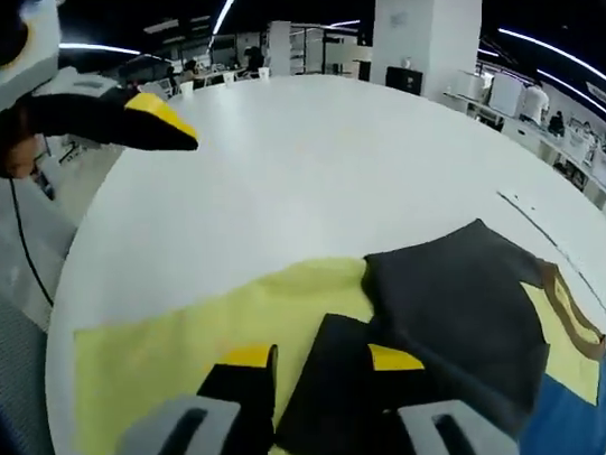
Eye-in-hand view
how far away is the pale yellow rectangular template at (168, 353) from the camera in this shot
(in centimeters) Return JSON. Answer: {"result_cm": 11.0}
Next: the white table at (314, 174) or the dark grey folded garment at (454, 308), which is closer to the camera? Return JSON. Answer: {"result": "dark grey folded garment"}
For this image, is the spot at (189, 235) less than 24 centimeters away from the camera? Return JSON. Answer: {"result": true}
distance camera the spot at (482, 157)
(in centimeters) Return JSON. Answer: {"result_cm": 36.2}
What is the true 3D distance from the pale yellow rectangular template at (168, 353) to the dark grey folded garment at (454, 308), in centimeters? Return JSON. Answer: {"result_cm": 18.3}
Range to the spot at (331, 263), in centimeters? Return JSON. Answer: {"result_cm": 16.2}
